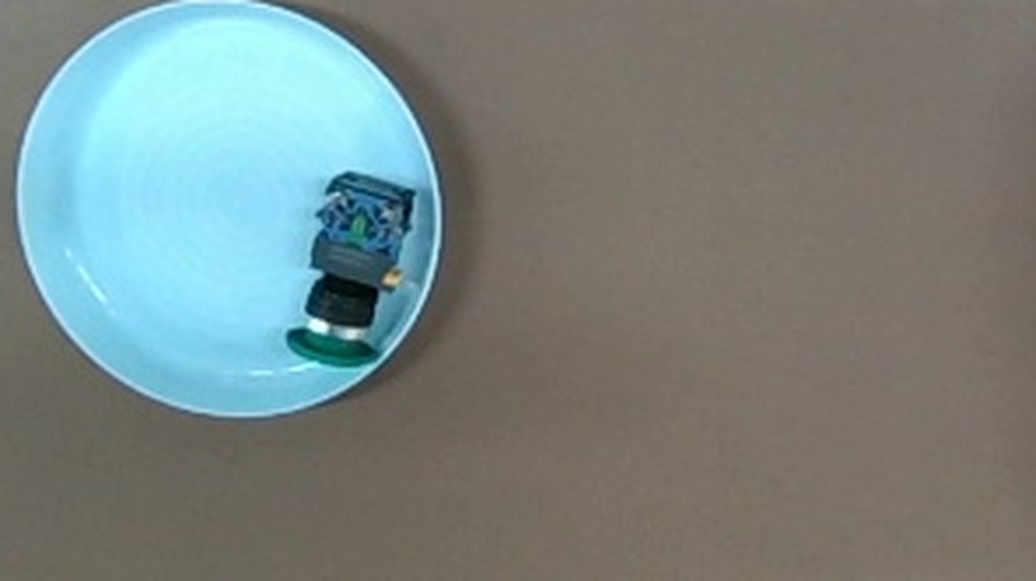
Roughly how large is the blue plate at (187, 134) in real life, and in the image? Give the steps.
Physical size ≈ 18.5 cm
Edge pixels: (19, 206), (439, 206)
Apparent size = 439 - 19 = 420 px
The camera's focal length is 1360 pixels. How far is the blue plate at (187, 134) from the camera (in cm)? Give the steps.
Depth = focal length * physical size / apparent size = 1360 * 18.5 / 420 = 59.9 cm
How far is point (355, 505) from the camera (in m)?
0.626
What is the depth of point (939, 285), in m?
0.598
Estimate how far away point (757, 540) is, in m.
0.622
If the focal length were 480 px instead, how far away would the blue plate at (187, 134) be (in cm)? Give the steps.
Depth = focal length * physical size / apparent size = 480 * 18.5 / 420 = 21.1 cm
